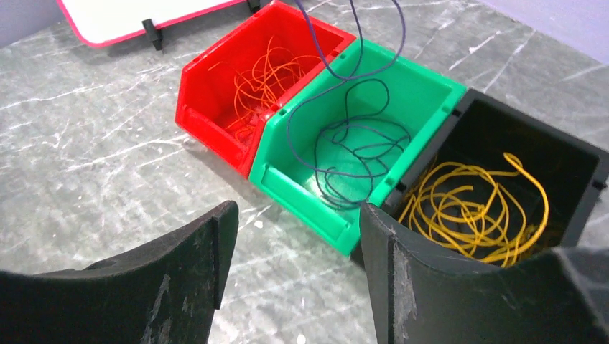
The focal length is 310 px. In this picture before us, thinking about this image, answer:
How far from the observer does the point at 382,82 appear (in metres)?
0.327

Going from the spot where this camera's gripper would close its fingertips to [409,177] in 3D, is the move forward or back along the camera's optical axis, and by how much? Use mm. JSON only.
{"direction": "forward", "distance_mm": 89}

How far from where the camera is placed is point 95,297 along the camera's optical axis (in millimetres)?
51

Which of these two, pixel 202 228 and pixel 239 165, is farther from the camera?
pixel 239 165

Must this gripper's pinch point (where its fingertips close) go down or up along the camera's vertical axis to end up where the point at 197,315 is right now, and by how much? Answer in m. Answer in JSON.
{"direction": "down", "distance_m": 0.027}

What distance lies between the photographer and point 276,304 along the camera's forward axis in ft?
0.904

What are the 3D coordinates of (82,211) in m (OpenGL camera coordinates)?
(-0.247, -0.045, -0.335)

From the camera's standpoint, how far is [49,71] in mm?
455

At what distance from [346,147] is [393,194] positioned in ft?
0.393

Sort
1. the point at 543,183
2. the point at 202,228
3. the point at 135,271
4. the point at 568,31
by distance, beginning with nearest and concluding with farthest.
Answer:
the point at 135,271
the point at 202,228
the point at 543,183
the point at 568,31

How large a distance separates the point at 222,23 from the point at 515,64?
0.415 meters

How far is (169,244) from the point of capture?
3.61 inches

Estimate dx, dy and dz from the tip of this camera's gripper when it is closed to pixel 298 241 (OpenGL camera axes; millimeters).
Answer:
(-6, -50, -153)

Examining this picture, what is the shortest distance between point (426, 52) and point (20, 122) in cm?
54.7

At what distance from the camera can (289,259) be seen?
294 mm

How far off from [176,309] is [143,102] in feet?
1.300

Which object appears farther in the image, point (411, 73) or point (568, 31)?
point (568, 31)

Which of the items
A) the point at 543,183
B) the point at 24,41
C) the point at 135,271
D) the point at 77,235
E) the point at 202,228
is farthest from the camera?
the point at 24,41

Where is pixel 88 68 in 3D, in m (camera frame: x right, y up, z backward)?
(-0.324, 0.150, -0.450)

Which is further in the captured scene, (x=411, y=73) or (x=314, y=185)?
(x=314, y=185)

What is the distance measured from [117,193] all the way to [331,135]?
24.8 cm

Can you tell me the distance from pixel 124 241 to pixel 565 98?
1.693 ft

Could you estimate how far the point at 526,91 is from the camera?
0.371 meters

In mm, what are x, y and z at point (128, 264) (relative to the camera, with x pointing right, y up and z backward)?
(-44, -23, -74)

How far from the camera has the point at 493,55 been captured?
1.326 ft

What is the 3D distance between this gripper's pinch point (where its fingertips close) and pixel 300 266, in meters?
0.158

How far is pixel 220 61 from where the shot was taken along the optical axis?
33.9cm
